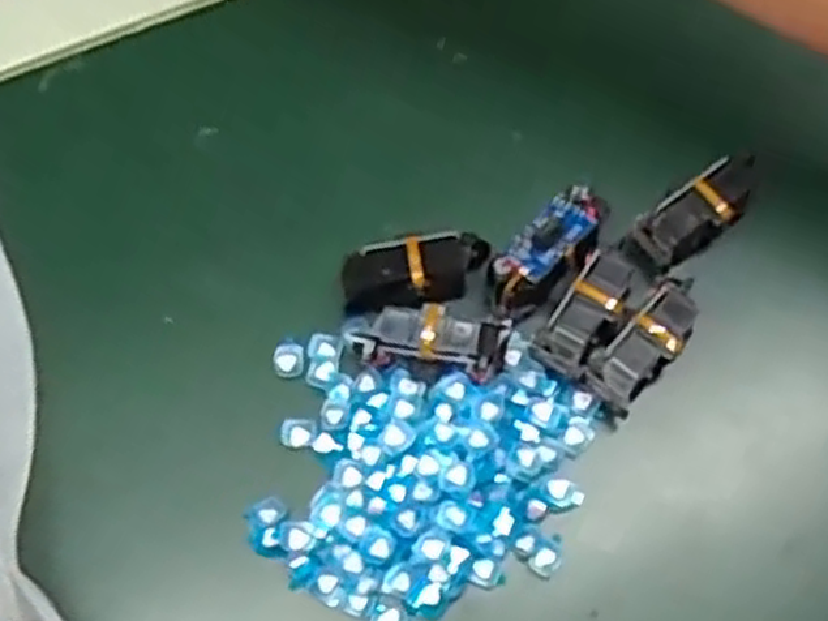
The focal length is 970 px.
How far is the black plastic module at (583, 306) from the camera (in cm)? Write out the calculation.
Edges: (626, 260), (549, 368)
True size: about 4.8 cm
Size in the image = sqrt((626 - 549)^2 + (368 - 260)^2) = 133 px
Distance = focal length * true size / size in the image = 970 * 4.8 / 133 = 35.0 cm
